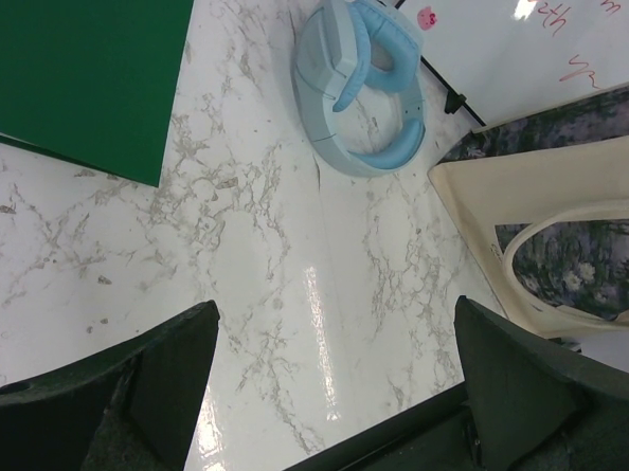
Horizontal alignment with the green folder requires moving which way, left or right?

Left

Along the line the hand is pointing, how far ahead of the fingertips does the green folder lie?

25.2 centimeters

